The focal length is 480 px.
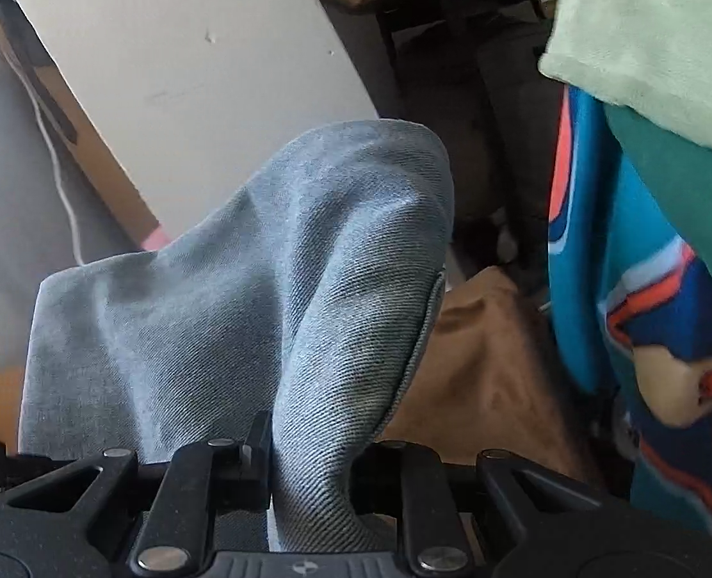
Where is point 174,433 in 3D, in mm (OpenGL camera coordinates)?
(-63, -50, -153)

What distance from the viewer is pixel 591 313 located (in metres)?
0.23

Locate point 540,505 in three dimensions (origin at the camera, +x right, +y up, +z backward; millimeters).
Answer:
(34, -38, -75)

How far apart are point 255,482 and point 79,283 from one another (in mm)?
159

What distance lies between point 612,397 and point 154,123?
439 mm

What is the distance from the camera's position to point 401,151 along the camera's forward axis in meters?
0.13

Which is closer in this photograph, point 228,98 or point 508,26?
point 228,98

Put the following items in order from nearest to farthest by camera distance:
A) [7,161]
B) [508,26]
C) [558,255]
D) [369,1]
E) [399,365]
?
[399,365]
[558,255]
[369,1]
[508,26]
[7,161]

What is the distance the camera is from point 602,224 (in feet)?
0.62

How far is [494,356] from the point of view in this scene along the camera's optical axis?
13.12 inches

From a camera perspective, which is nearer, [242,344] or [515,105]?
[242,344]

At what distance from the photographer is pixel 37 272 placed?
0.60 m

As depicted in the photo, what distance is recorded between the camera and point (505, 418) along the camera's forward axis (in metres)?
0.31

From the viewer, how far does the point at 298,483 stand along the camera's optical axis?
0.298 feet

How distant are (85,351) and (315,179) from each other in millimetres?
128

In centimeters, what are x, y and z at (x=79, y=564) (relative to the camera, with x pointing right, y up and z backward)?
(-3.6, -3.7, -4.8)

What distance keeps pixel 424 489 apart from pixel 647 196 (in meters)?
0.14

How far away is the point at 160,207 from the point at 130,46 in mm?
158

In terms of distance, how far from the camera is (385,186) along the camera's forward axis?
125mm

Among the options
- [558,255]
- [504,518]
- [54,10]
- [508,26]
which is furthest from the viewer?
[508,26]

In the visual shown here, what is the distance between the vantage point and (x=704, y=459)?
0.15m

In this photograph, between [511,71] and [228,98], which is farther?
[511,71]

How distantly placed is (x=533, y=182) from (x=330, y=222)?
0.51 m
